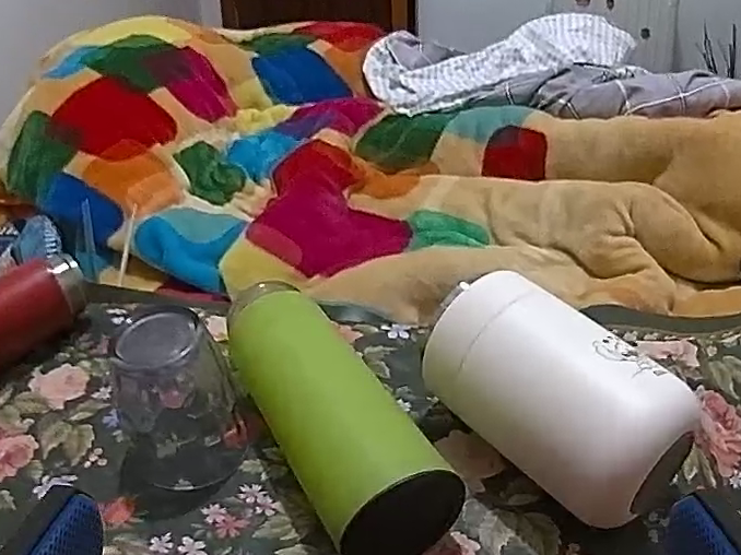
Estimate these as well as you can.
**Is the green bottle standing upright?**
No, it's lying down.

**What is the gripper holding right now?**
Nothing, it's empty.

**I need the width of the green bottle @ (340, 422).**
6.1 centimetres.

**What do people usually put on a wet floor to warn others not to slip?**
A wet floor sign

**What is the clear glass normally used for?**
It is normally used for drinking.

